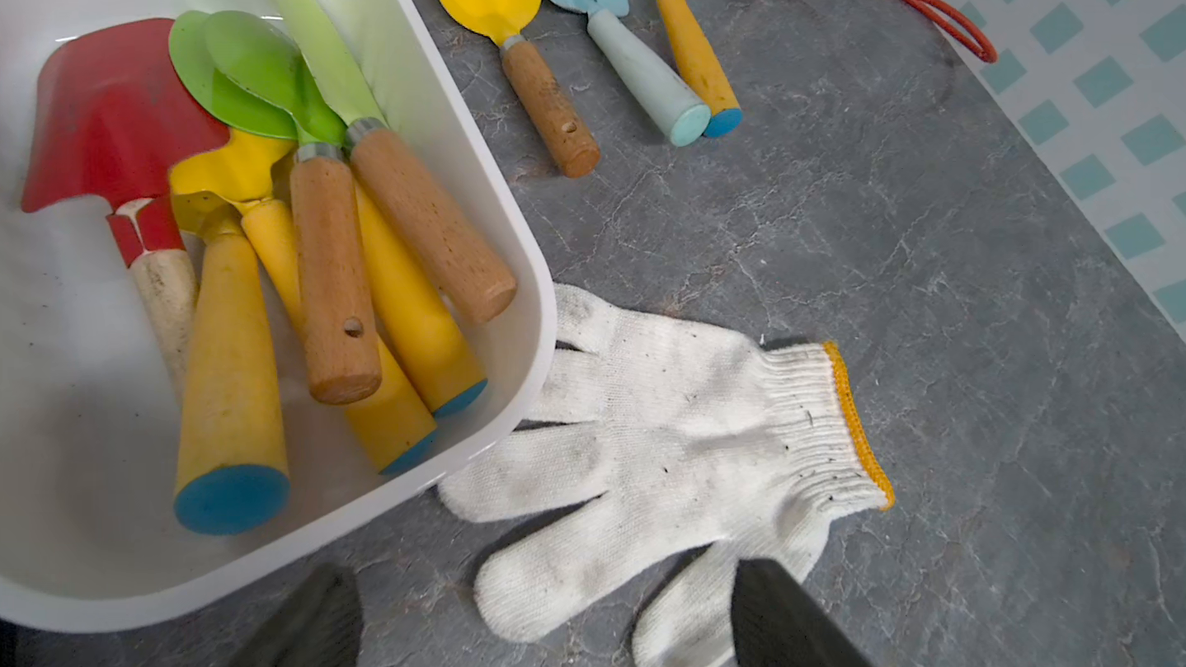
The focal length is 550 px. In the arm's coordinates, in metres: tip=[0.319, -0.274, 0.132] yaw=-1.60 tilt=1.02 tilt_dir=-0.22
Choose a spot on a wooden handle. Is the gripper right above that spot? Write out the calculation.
Wooden handle: at (548, 105)
Spot straight below the gripper: (437, 610)
Gap right in the image ≈ 0.033 m
Gap up in the image ≈ 0.212 m
Image right, in the arm's axes = (cos(yaw), sin(yaw)) = (cos(-1.60), sin(-1.60)) = (-0.029, -1.000)
Image up, in the arm's axes = (-sin(yaw), cos(yaw)) = (1.000, -0.029)
Move = gap right × image right + gap up × image up = 0.033 × (-0.029, -1.000) + 0.212 × (1.000, -0.029) = (0.211, -0.039) m
Target = tip + move = (0.319, -0.274) + (0.211, -0.039) = (0.530, -0.313) m
Length of the move = √(0.211² + (-0.039)²) = 0.215 m
Lined up (within 0.02 m)? 0.215 ≥ 0.02, so no
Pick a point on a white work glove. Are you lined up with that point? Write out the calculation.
White work glove: at (672, 428)
Spot straight below the gripper: (437, 610)
Gap right in the image ≈ 0.097 m
Gap up in the image ≈ 0.067 m
Image right, in the arm's axes = (cos(yaw), sin(yaw)) = (cos(-1.60), sin(-1.60)) = (-0.029, -1.000)
Image up, in the arm's axes = (-sin(yaw), cos(yaw)) = (1.000, -0.029)
Move = gap right × image right + gap up × image up = 0.097 × (-0.029, -1.000) + 0.067 × (1.000, -0.029) = (0.064, -0.099) m
Target = tip + move = (0.319, -0.274) + (0.064, -0.099) = (0.383, -0.373) m
Length of the move = √(0.064² + (-0.099)²) = 0.118 m
Lined up (within 0.02 m)? 0.118 ≥ 0.02, so no
